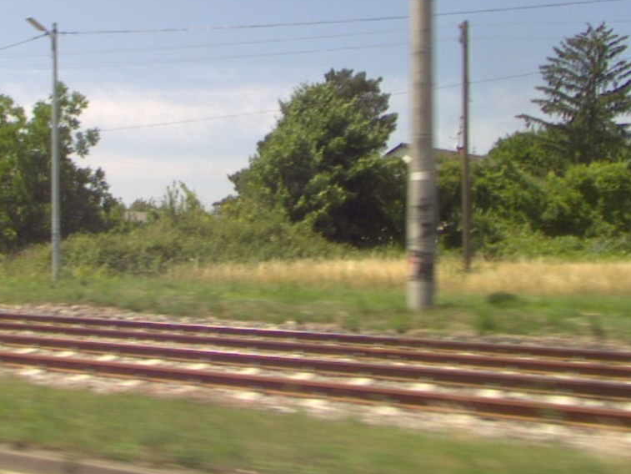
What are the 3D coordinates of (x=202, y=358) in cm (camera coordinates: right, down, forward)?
(-135, 140, 975)

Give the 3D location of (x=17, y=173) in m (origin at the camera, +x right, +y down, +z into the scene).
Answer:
(-13.45, -2.79, 35.42)

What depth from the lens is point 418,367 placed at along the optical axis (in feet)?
33.6

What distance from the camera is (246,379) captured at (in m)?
7.95

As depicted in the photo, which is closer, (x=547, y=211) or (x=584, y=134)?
(x=547, y=211)

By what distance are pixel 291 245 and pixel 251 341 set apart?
85.9ft

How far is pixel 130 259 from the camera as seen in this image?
2970 cm

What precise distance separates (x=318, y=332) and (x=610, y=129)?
248ft

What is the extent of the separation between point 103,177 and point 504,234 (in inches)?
1134

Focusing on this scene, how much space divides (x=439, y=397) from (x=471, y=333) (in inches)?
216

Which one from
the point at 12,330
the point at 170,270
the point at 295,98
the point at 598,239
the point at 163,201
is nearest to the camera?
the point at 12,330

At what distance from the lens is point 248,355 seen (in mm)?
9567

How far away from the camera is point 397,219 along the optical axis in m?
50.4

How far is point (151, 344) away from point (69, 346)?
3.73ft

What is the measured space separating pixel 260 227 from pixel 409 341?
27226 mm

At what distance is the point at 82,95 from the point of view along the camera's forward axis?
38.2 meters

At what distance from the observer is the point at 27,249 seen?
32.9 m

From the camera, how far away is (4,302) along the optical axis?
52.0ft

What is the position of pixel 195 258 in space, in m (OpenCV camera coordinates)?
(-4.95, 0.84, 33.33)

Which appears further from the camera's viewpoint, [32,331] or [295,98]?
[295,98]

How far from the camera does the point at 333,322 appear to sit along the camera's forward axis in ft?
44.5

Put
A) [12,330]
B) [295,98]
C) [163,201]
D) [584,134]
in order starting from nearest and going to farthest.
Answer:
[12,330]
[163,201]
[295,98]
[584,134]

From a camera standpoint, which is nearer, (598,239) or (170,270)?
(170,270)
